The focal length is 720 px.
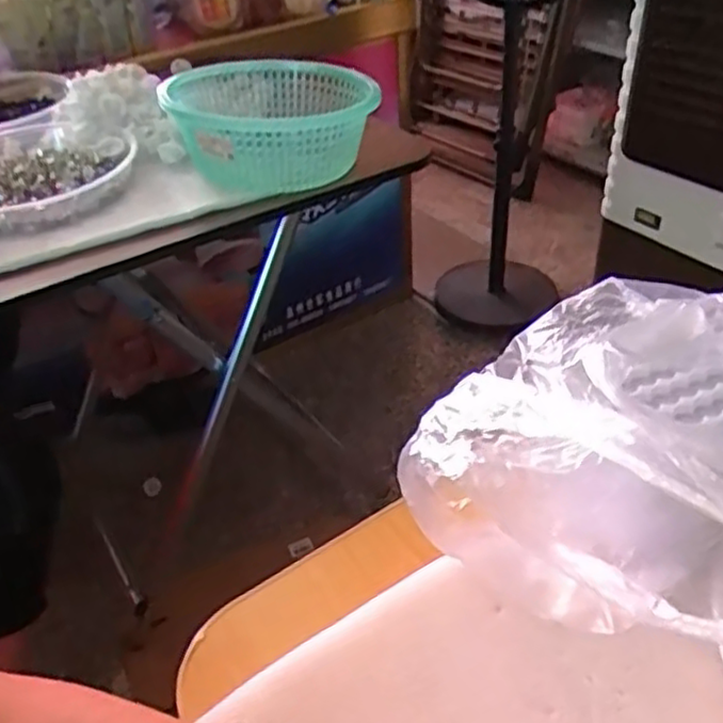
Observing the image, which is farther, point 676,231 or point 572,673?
point 676,231

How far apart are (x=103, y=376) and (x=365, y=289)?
0.616 meters

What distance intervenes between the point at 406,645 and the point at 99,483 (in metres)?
1.148

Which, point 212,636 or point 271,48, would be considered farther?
point 271,48

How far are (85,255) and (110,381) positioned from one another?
0.711m

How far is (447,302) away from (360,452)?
57.0cm

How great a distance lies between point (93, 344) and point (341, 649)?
107.5 cm

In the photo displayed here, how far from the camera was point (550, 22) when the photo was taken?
1947 mm

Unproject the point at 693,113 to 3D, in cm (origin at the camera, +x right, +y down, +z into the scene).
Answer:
(58.4, -43.6, 127.5)

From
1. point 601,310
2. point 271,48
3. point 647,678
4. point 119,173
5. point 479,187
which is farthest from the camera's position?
point 479,187

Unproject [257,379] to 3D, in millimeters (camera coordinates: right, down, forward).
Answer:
(-203, 34, 1416)

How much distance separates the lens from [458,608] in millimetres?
358

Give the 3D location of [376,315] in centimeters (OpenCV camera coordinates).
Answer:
(3.8, -11.4, 177.6)

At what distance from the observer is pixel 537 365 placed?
37.4cm

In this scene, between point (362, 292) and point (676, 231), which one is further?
point (362, 292)

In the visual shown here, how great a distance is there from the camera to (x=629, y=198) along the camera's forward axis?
1384 millimetres

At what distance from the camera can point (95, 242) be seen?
740 millimetres

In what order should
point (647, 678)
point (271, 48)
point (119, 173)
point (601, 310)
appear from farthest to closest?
point (271, 48) > point (119, 173) > point (601, 310) > point (647, 678)

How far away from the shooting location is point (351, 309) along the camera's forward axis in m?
1.718

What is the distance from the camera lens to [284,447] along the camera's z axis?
1.418 meters

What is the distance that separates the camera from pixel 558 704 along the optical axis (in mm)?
326

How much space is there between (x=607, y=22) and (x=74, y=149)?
69.49 inches

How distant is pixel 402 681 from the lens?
1.093ft
